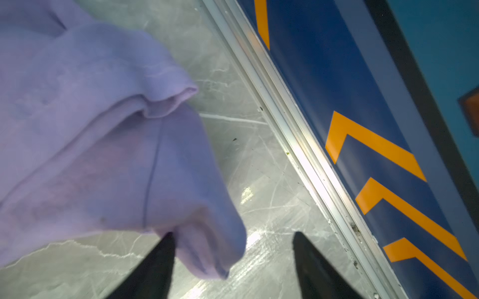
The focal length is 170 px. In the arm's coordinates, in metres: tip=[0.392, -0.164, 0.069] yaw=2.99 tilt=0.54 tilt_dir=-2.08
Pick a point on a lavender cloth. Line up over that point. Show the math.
Lavender cloth: at (107, 160)
Spot straight below the gripper: (232, 240)
Error right in the image ≈ -0.057 m
Error up in the image ≈ 0.044 m
Image right, in the arm's axes = (cos(yaw), sin(yaw)) = (cos(2.99), sin(2.99)) = (-0.989, 0.151)
Image up, in the arm's axes = (-sin(yaw), cos(yaw)) = (-0.151, -0.989)
Move = error right × image right + error up × image up = -0.057 × (-0.989, 0.151) + 0.044 × (-0.151, -0.989) = (0.050, -0.052) m
Goal = tip + move = (0.392, -0.164) + (0.050, -0.052) = (0.442, -0.216) m
Length of the move = √(0.050² + (-0.052)²) = 0.072 m
Lined up already (within 0.02 m)? 0.072 ≥ 0.02, so no
